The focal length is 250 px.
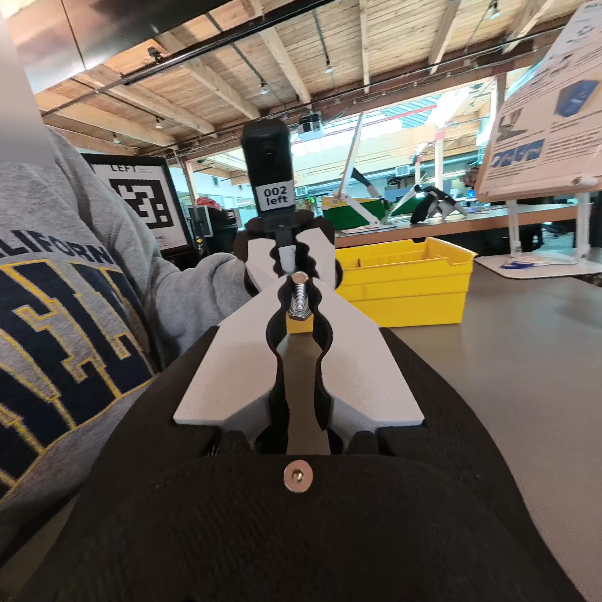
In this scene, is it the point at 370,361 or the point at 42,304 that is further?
the point at 42,304

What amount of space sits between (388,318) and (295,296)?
0.908 ft

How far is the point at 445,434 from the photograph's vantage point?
6.1cm

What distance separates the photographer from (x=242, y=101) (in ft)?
16.104

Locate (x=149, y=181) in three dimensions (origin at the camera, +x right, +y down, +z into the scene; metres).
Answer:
(-0.484, -0.383, 0.809)

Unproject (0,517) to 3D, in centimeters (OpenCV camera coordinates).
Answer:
(-20.9, 15.0, 17.5)

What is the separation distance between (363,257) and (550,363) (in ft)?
1.136

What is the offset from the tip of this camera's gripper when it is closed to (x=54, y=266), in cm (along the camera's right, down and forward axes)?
(-23.7, -2.0, 9.0)

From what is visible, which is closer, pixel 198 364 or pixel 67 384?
pixel 198 364

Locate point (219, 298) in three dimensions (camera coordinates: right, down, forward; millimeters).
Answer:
(-107, -3, 328)

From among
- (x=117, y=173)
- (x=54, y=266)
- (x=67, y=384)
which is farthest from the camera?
(x=117, y=173)

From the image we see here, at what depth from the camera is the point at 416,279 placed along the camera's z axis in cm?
34.6

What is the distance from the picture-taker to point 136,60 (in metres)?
3.429

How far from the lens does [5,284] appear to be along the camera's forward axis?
210mm

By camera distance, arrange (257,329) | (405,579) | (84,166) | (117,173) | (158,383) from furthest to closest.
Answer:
(117,173)
(84,166)
(257,329)
(158,383)
(405,579)

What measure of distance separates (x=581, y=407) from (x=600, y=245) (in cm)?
70.8

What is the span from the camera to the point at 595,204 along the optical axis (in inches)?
24.41

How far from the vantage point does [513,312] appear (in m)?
0.374

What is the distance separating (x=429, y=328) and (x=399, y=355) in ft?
1.066

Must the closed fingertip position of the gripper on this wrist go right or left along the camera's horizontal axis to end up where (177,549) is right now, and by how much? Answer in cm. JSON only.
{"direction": "left", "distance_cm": 2.0}

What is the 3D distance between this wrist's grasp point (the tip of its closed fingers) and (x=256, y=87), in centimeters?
610.6

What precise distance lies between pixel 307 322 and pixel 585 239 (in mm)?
565

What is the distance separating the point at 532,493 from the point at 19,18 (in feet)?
14.246

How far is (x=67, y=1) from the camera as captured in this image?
2177 millimetres

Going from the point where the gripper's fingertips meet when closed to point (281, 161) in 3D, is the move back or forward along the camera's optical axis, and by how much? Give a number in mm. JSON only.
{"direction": "forward", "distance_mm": 85}

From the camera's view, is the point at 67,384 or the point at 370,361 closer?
the point at 370,361

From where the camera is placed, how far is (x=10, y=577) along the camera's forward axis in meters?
0.154
